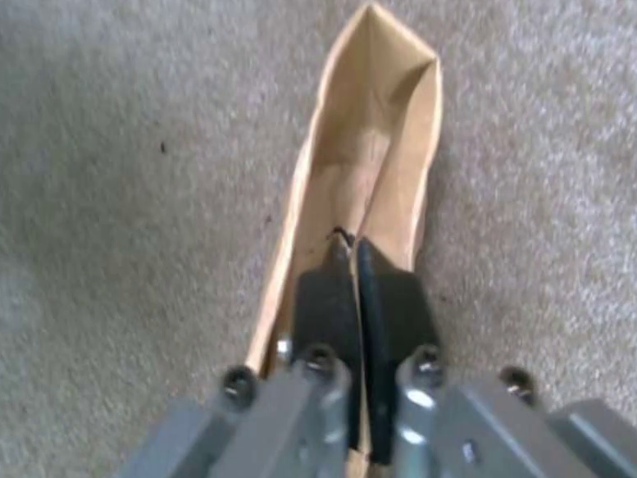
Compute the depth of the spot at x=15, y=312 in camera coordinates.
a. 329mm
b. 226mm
b. 226mm
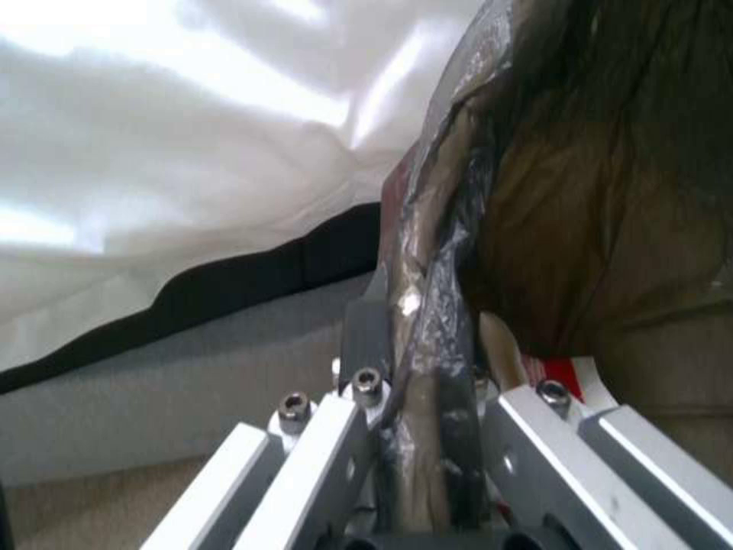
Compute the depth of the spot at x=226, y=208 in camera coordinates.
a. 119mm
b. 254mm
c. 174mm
b. 254mm
